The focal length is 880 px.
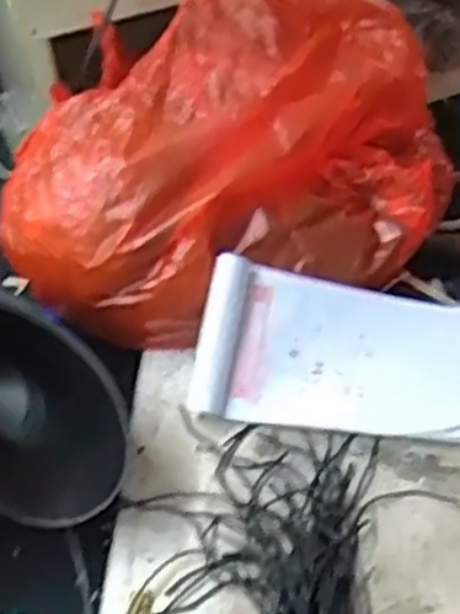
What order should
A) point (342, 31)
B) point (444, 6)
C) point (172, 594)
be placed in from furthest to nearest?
point (444, 6)
point (342, 31)
point (172, 594)

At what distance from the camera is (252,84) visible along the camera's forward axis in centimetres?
73.7

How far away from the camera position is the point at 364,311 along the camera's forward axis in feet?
2.484

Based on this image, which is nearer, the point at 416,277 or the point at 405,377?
the point at 405,377

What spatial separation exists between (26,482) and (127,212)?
0.739 ft

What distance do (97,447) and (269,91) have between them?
31.7cm

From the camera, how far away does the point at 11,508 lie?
630 millimetres

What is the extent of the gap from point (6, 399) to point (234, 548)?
0.250 m

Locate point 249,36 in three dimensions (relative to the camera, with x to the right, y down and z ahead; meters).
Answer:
(0.016, -0.230, 0.771)

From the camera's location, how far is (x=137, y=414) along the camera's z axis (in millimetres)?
747

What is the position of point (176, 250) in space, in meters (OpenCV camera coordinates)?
(-0.044, -0.046, 0.728)

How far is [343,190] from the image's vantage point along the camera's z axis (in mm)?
779

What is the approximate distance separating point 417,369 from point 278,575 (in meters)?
0.220

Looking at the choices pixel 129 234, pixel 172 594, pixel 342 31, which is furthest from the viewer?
pixel 342 31

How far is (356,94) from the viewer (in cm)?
76.5

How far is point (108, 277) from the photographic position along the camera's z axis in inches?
28.82

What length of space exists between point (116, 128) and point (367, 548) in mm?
385

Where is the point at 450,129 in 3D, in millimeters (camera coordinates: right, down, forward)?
(263, -210, 1074)

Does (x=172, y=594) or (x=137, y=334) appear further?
(x=137, y=334)

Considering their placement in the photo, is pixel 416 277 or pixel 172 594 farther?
pixel 416 277

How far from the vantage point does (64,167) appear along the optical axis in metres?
0.722

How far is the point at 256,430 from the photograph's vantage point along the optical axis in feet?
2.367

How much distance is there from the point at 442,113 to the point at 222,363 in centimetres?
50.6
